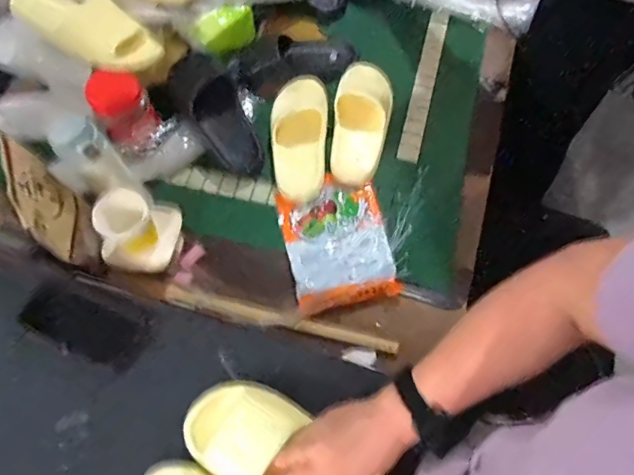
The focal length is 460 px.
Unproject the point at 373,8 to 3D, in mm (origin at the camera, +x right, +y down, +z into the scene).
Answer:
(125, -503, 993)

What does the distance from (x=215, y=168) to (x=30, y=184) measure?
30.3cm

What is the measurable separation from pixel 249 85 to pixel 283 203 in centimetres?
26.7

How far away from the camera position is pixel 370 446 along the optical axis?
1.471ft

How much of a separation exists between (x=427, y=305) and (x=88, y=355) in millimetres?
493

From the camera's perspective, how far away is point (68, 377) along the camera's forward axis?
0.619 m

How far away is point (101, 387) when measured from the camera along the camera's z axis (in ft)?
2.066

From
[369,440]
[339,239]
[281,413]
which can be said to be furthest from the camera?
[339,239]

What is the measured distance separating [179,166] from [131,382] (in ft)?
1.235

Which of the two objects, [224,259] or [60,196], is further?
[224,259]

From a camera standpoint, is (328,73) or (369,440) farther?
(328,73)

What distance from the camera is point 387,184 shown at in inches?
31.51

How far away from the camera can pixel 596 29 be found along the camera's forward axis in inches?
34.73

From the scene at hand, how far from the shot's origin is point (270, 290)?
0.767 metres

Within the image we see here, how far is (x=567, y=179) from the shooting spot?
5.468 feet

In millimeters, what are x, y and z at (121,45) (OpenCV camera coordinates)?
(-315, -310, 742)

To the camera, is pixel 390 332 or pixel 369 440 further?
pixel 390 332

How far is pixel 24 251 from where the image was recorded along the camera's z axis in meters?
0.672

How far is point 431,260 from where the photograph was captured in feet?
2.451

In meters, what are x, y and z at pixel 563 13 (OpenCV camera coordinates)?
(0.493, -0.447, 0.894)

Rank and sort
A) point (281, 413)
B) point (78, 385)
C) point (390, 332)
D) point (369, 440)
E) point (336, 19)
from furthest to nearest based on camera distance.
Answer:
1. point (336, 19)
2. point (390, 332)
3. point (78, 385)
4. point (281, 413)
5. point (369, 440)

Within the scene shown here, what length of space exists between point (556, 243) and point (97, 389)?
0.942 metres

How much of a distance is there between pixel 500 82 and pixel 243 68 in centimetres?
51.8
